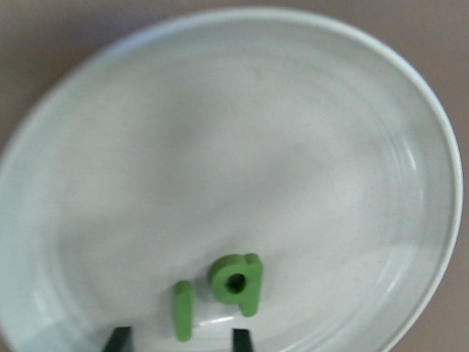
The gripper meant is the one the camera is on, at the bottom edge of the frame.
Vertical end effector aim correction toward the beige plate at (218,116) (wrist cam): up
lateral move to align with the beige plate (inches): right by 0.6
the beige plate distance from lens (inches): 6.1
